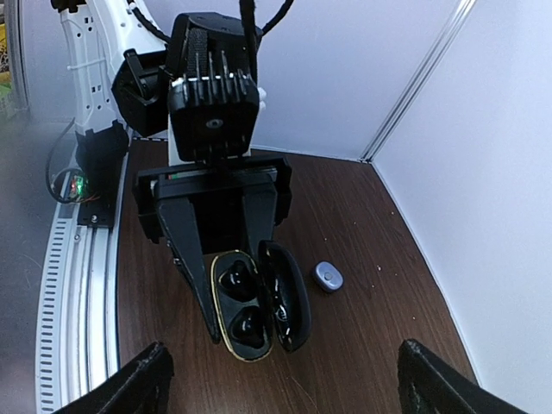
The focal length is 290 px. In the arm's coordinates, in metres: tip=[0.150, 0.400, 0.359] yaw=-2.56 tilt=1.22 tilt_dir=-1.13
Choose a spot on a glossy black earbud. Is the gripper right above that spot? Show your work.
Glossy black earbud: at (247, 323)
Spot straight below the gripper: (197, 411)
Gap right in the image ~ -0.009 m, ignoring height (the point only appears right of the landing spot because of the viewpoint)
Gap up in the image ~ 0.020 m
Image right, in the arm's axes = (cos(yaw), sin(yaw)) = (cos(-2.56), sin(-2.56)) = (-0.836, -0.549)
Image up, in the arm's axes = (-sin(yaw), cos(yaw)) = (0.549, -0.836)
Move = gap right * image right + gap up * image up = -0.009 * (-0.836, -0.549) + 0.020 * (0.549, -0.836) = (0.019, -0.012) m
Goal = tip + move = (0.150, 0.400) + (0.019, -0.012) = (0.169, 0.388) m
Length of the move = sqrt(0.019**2 + (-0.012)**2) = 0.022 m
Lined up (within 0.02 m)? 0.022 >= 0.02, so no
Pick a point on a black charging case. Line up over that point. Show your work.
Black charging case: at (261, 299)
Spot straight below the gripper: (197, 411)
Gap right in the image ~ -0.003 m
Gap up in the image ~ 0.033 m
Image right, in the arm's axes = (cos(yaw), sin(yaw)) = (cos(-2.56), sin(-2.56)) = (-0.836, -0.549)
Image up, in the arm's axes = (-sin(yaw), cos(yaw)) = (0.549, -0.836)
Move = gap right * image right + gap up * image up = -0.003 * (-0.836, -0.549) + 0.033 * (0.549, -0.836) = (0.021, -0.026) m
Goal = tip + move = (0.150, 0.400) + (0.021, -0.026) = (0.171, 0.374) m
Length of the move = sqrt(0.021**2 + (-0.026)**2) = 0.033 m
Lined up before moving (within 0.02 m)? 0.033 >= 0.02, so no
